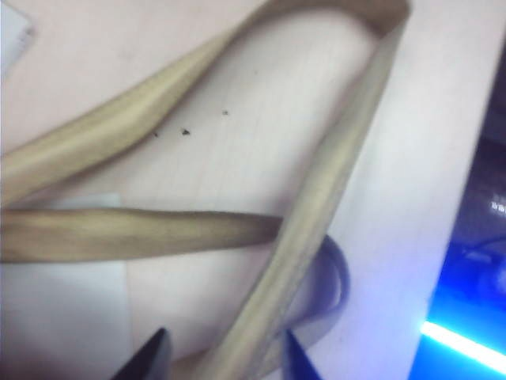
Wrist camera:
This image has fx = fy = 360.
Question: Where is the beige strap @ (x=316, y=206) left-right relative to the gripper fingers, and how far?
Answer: Should be 3.5 centimeters to the right.

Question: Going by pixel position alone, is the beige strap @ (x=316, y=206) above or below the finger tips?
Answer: In the photo, the beige strap @ (x=316, y=206) is above the finger tips.

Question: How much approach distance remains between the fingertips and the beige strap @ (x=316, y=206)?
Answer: 7.6 centimeters more.

